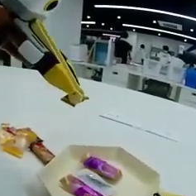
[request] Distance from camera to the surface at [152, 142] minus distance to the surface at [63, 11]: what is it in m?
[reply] -2.37
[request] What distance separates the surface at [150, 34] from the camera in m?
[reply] 6.43
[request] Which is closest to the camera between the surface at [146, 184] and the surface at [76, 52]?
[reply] surface at [146, 184]
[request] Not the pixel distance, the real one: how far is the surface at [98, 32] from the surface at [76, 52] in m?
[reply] 3.65
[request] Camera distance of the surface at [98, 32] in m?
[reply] 6.06
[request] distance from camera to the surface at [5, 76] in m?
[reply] 1.13
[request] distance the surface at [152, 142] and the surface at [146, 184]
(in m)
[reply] 0.21
